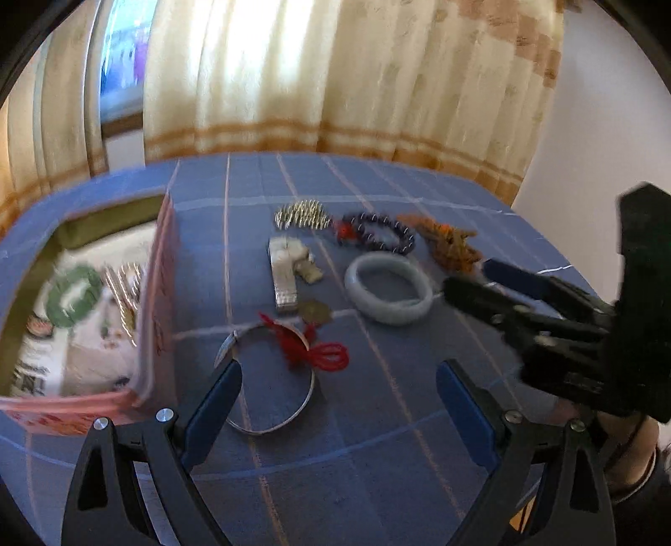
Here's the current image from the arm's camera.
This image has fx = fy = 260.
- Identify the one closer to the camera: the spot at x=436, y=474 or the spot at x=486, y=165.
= spot at x=436, y=474
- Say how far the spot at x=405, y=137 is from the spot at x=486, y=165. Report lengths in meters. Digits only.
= 0.524
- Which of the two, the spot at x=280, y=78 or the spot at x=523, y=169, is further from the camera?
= spot at x=523, y=169
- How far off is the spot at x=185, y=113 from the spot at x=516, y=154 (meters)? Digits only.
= 1.544
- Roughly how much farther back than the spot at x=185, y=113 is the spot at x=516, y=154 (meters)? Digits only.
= 0.498
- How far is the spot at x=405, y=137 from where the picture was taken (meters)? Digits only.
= 0.845
